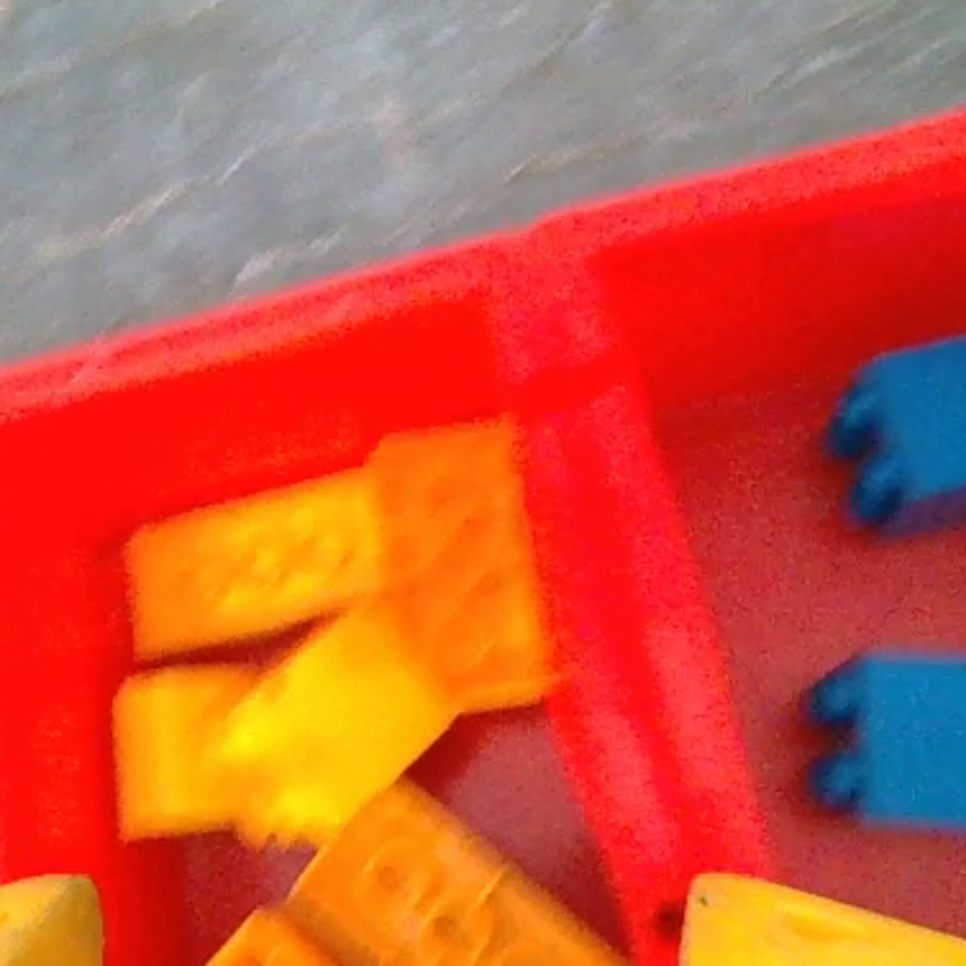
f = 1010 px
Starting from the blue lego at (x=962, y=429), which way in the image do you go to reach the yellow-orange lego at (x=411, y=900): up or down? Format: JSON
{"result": "down"}
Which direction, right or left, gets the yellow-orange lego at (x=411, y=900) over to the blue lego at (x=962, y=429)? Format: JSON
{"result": "right"}
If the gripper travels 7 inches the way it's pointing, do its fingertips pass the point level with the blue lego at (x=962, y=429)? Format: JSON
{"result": true}
